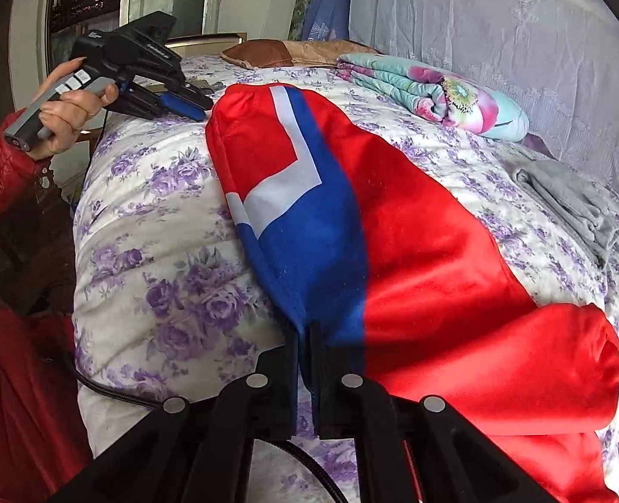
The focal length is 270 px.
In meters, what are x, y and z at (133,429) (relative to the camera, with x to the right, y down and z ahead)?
(-0.047, 0.048, 0.048)

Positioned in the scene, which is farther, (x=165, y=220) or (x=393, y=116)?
(x=393, y=116)

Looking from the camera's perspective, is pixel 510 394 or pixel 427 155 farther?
pixel 427 155

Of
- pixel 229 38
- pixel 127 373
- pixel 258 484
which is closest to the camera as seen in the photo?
pixel 258 484

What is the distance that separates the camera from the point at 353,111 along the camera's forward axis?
1.269 feet

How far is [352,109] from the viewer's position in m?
0.394

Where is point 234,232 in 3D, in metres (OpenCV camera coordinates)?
(-0.049, -0.013, 0.169)

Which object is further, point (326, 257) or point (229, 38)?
point (229, 38)

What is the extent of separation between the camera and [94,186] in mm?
191

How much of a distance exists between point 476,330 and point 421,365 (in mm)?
44

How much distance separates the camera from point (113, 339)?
10.2 centimetres

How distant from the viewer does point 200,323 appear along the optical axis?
0.114 meters

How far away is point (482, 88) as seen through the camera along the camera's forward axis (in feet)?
1.515

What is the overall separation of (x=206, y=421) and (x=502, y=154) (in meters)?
0.678

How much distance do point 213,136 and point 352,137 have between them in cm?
12.9

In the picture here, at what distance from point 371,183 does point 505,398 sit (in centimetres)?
16.2

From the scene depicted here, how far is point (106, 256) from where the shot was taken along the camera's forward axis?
14.0 centimetres

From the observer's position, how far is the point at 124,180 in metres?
0.194

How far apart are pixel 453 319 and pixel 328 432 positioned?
100 mm

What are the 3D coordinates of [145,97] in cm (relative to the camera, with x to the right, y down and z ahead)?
(-19.0, -18.4, 23.2)

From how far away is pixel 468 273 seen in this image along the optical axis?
5.47 inches

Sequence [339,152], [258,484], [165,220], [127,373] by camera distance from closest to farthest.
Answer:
[258,484] < [127,373] < [165,220] < [339,152]

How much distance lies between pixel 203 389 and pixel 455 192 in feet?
0.984
